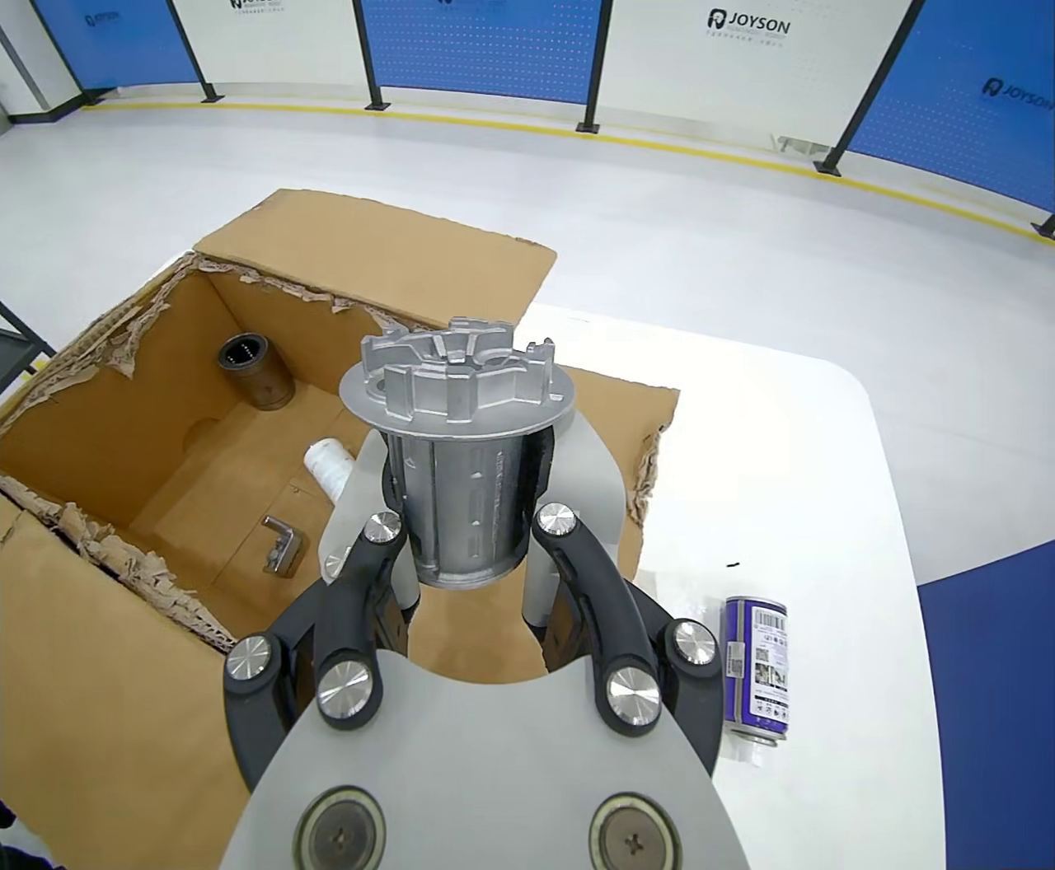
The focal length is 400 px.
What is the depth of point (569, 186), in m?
2.027
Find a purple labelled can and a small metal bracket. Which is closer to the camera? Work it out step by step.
Purple labelled can: pixel (756, 667), depth ≈ 27.6 cm
Small metal bracket: pixel (281, 545), depth ≈ 34.7 cm
Depths: 27.6 < 34.7
Answer: purple labelled can
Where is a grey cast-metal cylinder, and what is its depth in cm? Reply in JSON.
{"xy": [460, 428], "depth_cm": 8.6}
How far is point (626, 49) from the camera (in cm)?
203.9
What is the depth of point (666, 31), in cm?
192.5
